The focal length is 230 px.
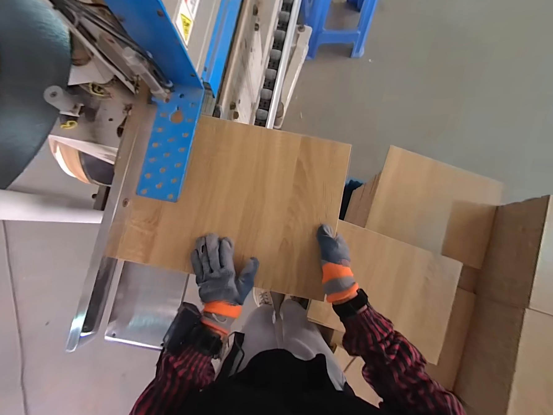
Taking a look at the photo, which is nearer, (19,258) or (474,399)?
(474,399)

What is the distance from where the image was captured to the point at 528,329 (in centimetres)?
72.0

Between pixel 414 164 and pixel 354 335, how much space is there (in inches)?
27.81

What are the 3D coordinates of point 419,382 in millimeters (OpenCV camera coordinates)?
(218, 267, 356)

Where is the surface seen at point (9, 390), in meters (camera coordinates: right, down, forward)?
(-1.337, 0.914, 1.167)

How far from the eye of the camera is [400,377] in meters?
0.36

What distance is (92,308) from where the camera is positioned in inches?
18.50

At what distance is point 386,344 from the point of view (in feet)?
1.23

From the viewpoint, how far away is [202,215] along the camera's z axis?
490 mm

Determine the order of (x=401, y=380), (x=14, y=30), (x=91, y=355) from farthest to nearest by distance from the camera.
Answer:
(x=91, y=355)
(x=14, y=30)
(x=401, y=380)

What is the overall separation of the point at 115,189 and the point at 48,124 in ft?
0.85

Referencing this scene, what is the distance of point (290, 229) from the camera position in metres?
0.48

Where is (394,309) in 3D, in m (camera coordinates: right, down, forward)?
(0.376, 0.326, 0.746)

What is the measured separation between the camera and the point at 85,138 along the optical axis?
2.675 feet

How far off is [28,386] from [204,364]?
1.52m

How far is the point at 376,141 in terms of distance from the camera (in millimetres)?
1323

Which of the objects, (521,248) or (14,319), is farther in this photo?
(14,319)

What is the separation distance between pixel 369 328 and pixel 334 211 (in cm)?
21.7

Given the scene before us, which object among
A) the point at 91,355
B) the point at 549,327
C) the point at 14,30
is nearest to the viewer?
the point at 14,30

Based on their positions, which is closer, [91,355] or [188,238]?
[188,238]

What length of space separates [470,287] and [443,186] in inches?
14.15

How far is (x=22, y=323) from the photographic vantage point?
1228mm

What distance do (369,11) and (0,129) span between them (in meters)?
1.49
